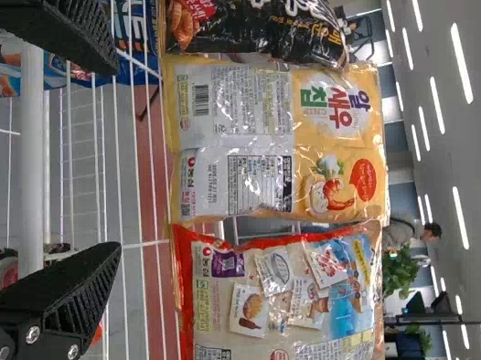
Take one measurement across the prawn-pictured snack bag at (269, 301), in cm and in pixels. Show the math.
Physical span ≈ 18.3 cm
Edges: (178, 303), (379, 299)
Span in pixels = √((379 − 178)² + (303 − 299)²) = 201 px
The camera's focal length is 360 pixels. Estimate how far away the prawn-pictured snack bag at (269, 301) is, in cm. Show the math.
Distance from the camera = focal length × physical span ÷ span in pixels = 360 × 18.3 ÷ 201 = 32.8 cm
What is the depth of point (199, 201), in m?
0.329
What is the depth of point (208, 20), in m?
0.336
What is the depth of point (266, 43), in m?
0.354
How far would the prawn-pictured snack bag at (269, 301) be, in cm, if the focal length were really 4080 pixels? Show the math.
Distance from the camera = focal length × physical span ÷ span in pixels = 4080 × 18.3 ÷ 201 = 371.5 cm
